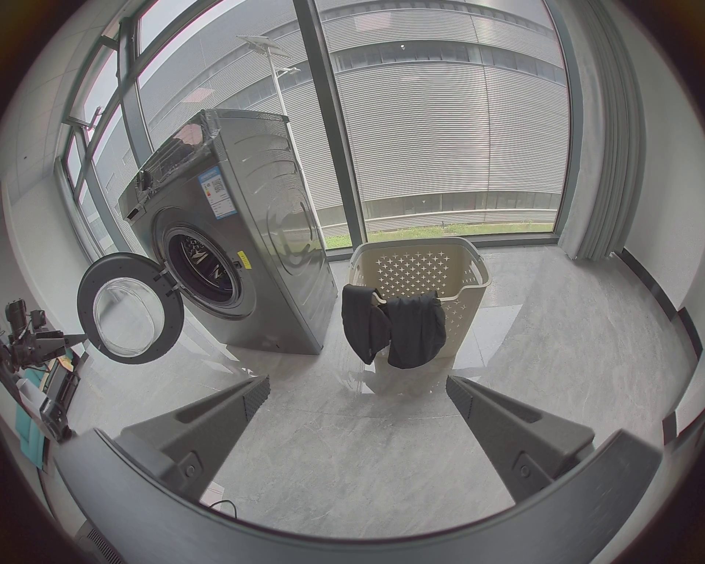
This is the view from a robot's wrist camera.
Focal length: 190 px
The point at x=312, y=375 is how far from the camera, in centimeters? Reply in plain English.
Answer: The point at x=312, y=375 sits 67.6 centimeters from the camera.
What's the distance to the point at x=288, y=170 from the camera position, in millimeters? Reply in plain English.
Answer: The point at x=288, y=170 is at a depth of 552 millimeters.
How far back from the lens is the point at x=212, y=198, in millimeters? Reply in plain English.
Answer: From the viewpoint of this photo, the point at x=212, y=198 is 344 millimeters away.
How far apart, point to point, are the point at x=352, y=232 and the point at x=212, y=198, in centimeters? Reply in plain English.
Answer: Taking depth into account, the point at x=352, y=232 and the point at x=212, y=198 are 78.3 centimeters apart.
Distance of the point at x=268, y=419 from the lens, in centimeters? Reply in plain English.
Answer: The distance between the lens and the point at x=268, y=419 is 55.5 centimeters.
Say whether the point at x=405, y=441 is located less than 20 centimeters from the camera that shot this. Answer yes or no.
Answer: No.
